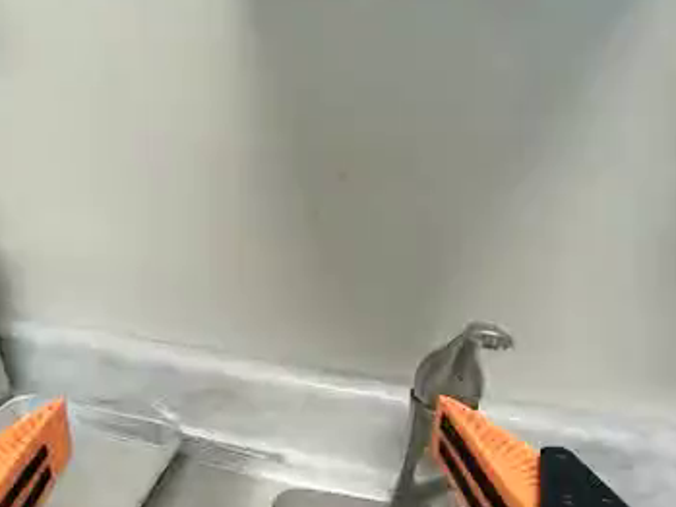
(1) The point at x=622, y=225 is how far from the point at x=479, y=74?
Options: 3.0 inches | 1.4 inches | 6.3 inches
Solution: 6.3 inches
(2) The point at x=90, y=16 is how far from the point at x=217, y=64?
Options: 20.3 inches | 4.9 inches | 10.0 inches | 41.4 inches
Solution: 4.9 inches
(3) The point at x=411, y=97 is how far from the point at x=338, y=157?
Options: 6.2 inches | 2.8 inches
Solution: 2.8 inches
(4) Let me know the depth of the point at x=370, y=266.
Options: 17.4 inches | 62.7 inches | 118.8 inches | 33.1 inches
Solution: 17.4 inches
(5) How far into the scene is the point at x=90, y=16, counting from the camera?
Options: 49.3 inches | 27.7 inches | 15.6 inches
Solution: 15.6 inches
